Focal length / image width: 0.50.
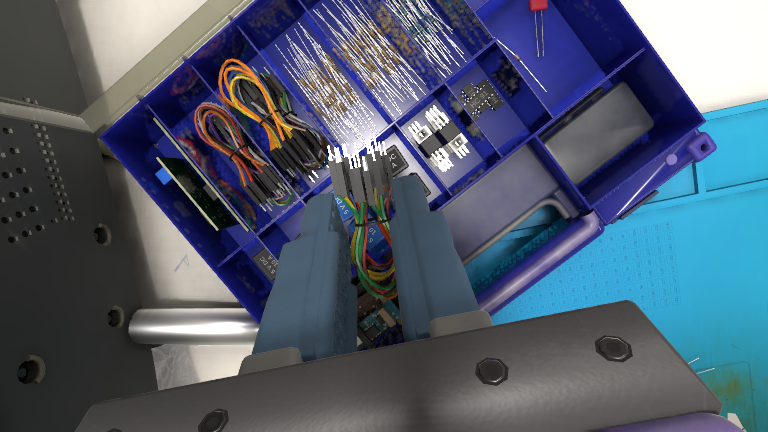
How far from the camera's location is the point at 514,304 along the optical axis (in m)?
0.269

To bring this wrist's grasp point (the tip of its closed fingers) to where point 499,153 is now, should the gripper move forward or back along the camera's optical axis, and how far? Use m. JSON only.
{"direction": "forward", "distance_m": 0.056}

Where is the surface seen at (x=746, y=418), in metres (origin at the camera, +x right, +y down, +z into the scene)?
(0.255, 0.142, 0.278)

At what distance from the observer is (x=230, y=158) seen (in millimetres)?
233

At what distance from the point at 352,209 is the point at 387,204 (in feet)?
0.053

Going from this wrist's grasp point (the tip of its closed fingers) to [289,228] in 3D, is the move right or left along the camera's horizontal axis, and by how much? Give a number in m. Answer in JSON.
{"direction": "left", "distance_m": 0.056}

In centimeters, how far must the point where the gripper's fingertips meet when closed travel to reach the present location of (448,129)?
9.8

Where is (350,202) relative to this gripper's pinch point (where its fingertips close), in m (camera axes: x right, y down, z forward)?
(-0.007, -0.005, -0.003)

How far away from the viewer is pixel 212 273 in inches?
10.74

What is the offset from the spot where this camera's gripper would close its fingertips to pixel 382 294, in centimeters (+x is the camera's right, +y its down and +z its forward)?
(0.5, 3.1, 0.5)

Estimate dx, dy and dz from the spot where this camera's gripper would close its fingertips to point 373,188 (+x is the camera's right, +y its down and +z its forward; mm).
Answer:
(1, -11, -1)

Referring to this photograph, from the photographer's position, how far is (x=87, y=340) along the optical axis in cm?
20.9

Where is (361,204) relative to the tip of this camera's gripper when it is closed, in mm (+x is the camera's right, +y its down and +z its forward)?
(-3, -5, -5)

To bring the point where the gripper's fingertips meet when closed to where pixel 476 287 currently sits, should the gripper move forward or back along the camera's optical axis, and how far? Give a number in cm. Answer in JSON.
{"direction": "forward", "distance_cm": 7.7}

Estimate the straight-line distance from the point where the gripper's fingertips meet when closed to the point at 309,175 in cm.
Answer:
10.3

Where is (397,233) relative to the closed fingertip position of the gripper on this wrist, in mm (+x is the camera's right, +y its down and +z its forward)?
(9, 5, -39)

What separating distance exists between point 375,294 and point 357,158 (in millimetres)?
54

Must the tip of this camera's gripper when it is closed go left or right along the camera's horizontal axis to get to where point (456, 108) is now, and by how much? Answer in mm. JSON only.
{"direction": "right", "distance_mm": 46}

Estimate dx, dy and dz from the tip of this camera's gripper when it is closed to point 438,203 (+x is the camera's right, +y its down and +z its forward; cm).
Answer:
(3.6, -0.7, 6.9)
